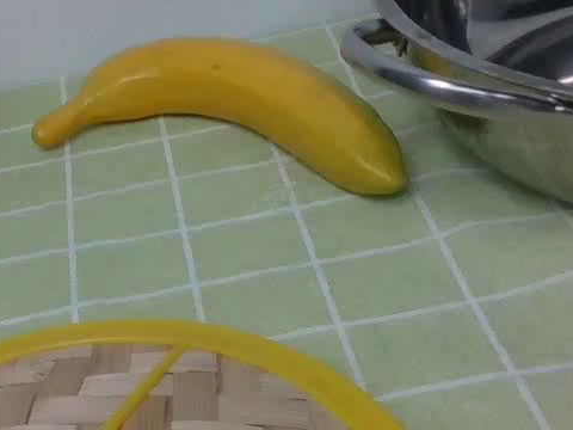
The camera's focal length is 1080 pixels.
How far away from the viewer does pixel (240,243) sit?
That's 42.8 cm.

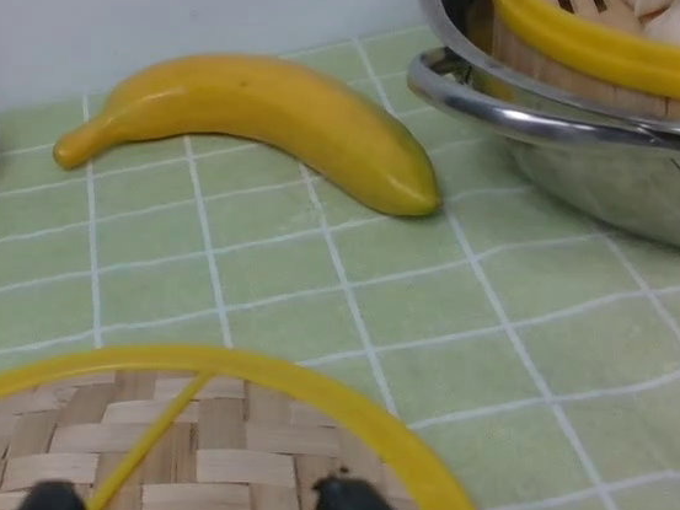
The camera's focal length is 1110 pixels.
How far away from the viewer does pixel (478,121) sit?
That's 37.8 cm.

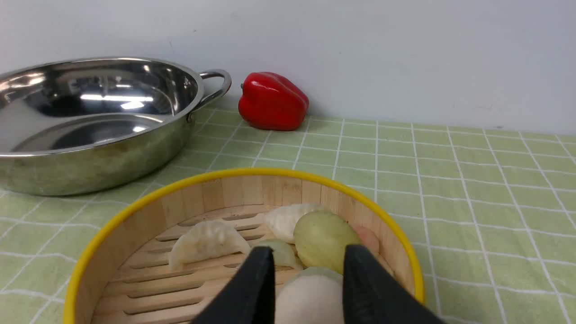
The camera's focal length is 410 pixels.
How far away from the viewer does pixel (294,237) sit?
That's 31.7 cm.

